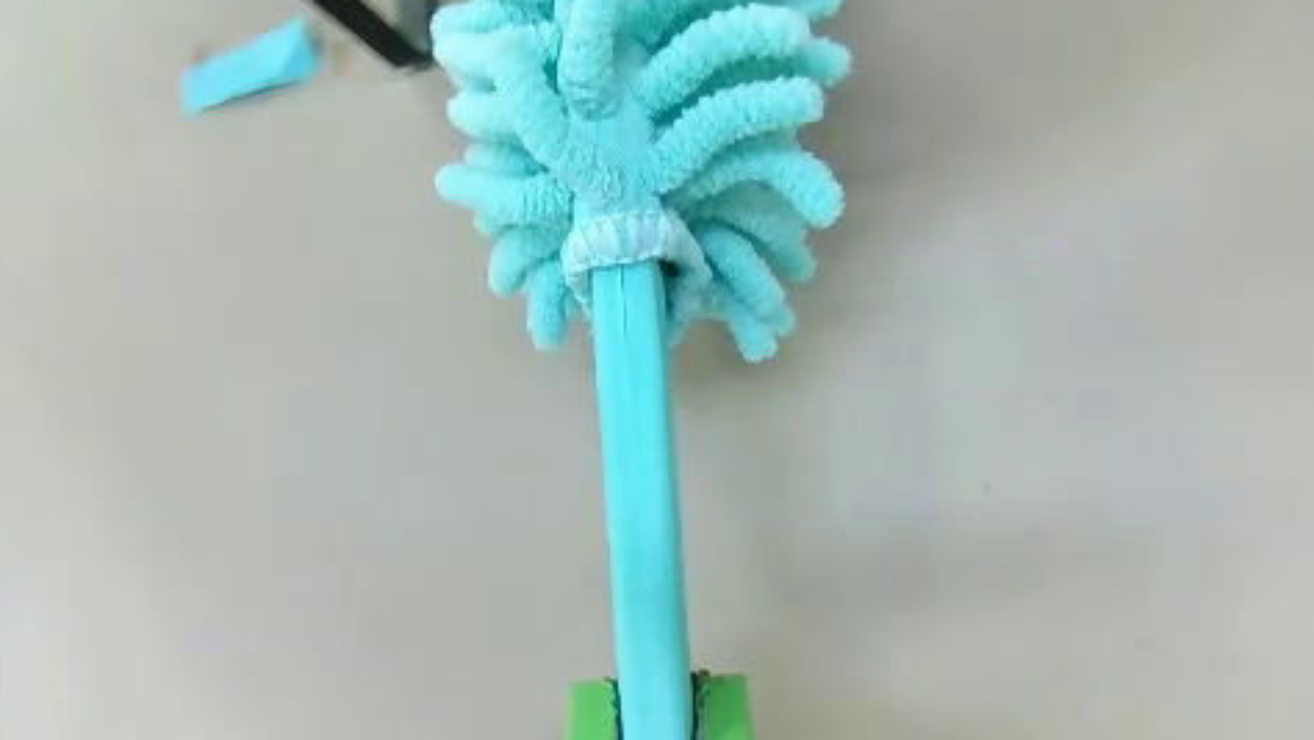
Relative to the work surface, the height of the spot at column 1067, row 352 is 0.0 centimeters.
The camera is 23.1 centimeters above the work surface.
